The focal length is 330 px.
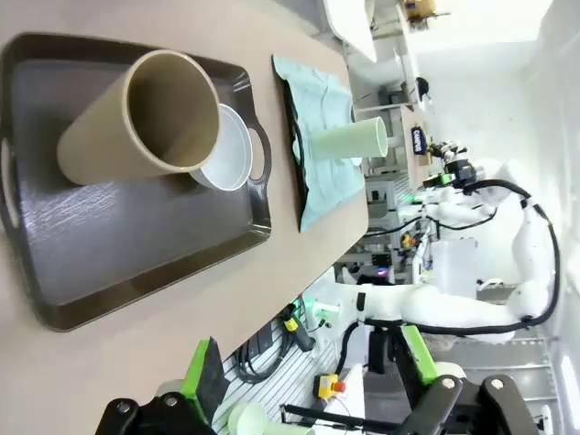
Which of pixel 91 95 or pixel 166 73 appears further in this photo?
pixel 91 95

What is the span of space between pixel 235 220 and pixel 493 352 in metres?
4.581

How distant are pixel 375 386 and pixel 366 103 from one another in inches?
142.45

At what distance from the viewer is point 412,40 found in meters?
3.540

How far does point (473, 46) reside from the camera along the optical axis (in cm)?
319.9

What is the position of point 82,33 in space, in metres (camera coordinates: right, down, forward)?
(-0.231, -0.207, 0.280)

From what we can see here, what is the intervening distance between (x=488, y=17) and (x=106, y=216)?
4533 millimetres

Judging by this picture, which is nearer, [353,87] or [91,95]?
[91,95]

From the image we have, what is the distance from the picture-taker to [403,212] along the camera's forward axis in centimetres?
237.8

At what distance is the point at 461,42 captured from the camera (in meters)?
3.256

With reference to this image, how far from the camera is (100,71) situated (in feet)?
1.000

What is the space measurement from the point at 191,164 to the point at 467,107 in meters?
4.848

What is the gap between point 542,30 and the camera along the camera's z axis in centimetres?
271.2

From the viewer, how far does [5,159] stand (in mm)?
213

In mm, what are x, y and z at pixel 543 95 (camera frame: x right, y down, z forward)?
(3286, -1599, 3209)

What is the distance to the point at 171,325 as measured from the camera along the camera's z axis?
39.1 centimetres

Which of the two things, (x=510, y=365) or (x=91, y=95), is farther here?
(x=510, y=365)

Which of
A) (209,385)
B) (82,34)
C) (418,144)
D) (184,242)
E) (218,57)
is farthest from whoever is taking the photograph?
(418,144)

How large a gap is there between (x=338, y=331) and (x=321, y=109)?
2.209 ft

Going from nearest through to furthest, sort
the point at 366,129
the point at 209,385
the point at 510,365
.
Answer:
the point at 209,385
the point at 366,129
the point at 510,365

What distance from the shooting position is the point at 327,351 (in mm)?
1136

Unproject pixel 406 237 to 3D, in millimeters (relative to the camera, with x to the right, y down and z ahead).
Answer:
(874, 149, 2397)

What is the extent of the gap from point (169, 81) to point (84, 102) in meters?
0.134
